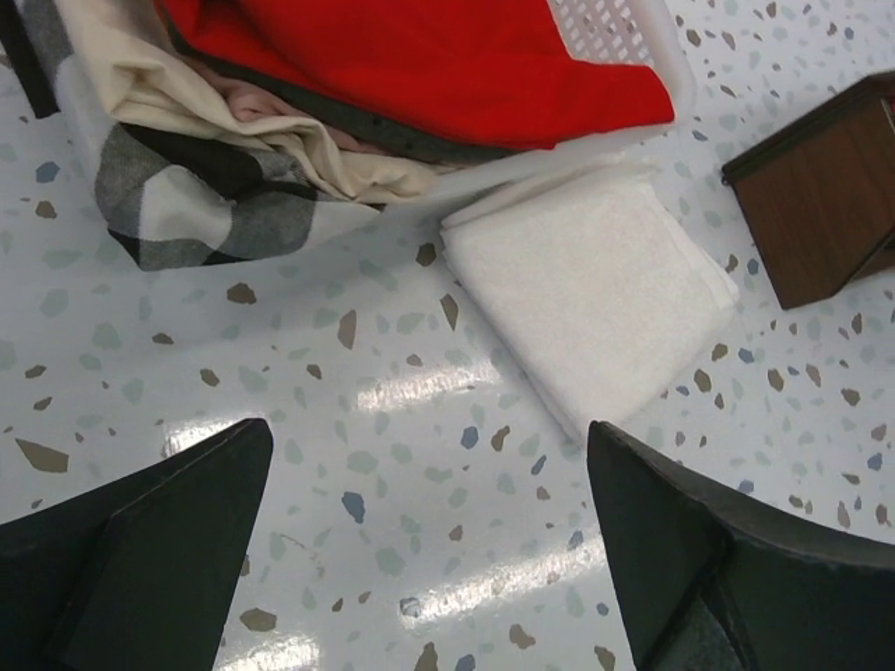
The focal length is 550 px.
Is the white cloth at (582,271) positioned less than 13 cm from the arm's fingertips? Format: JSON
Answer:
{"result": false}
